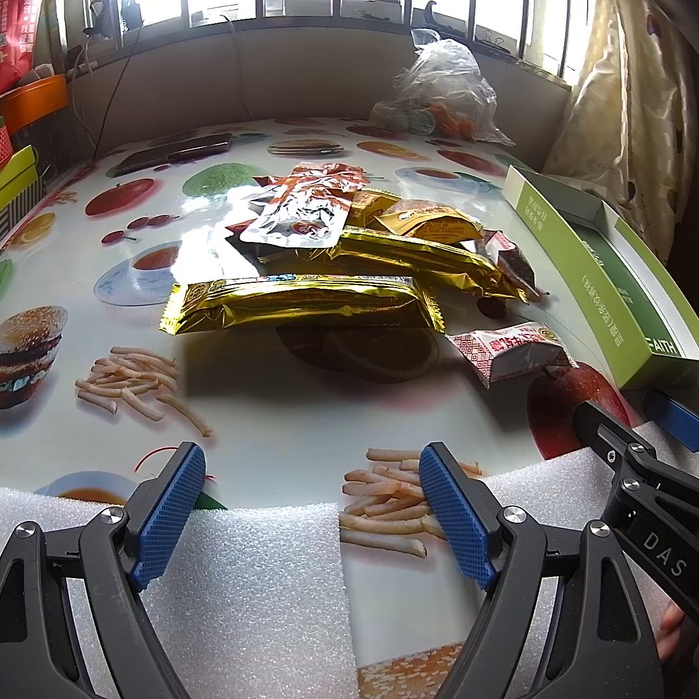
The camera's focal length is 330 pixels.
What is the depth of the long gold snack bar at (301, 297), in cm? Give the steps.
Physical size ≈ 2.2 cm
Endpoints: (301, 274), (301, 324)
Size in pixels = 324 − 274 = 50 px
Depth = focal length × physical size ÷ size in pixels = 330 × 2.2 ÷ 50 = 14.5 cm
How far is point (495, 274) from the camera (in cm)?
15.4
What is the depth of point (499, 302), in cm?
17.3
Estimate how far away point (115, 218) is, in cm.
24.8
